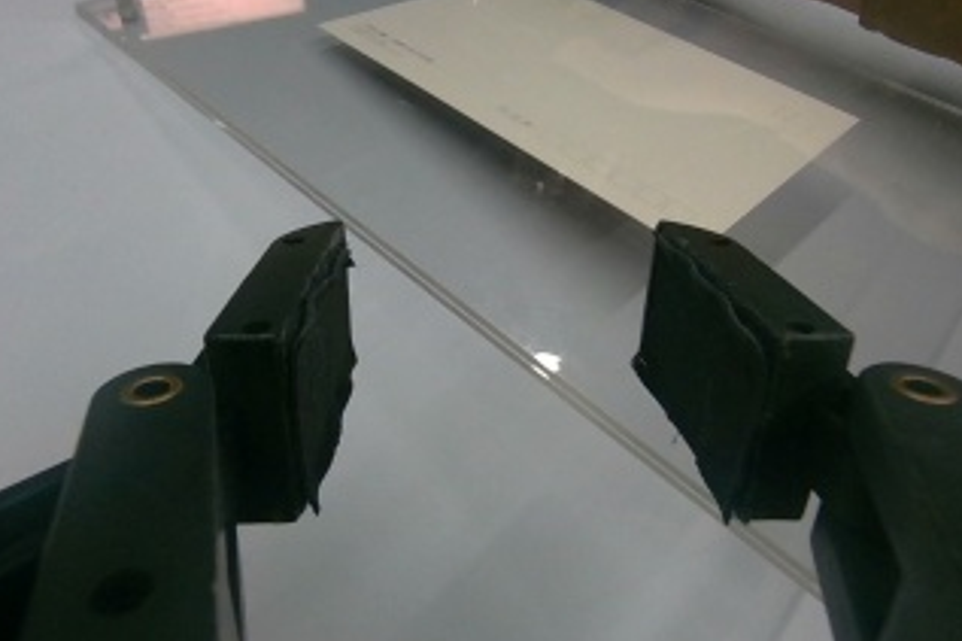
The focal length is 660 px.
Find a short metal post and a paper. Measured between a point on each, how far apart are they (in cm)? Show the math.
Short metal post: at (125, 1), depth ≈ 26.6 cm
Paper: at (653, 119), depth ≈ 28.7 cm
Offset across the image ≈ 22.5 cm
Depth offset = 28.7 - 26.6 = 2.1 cm
Straight-line distance = √(offset across the image² + depth offset²) = √(22.5² + 2.1²) = 22.6 cm
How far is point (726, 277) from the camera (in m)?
0.089
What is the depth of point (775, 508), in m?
0.084
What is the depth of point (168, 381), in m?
0.076
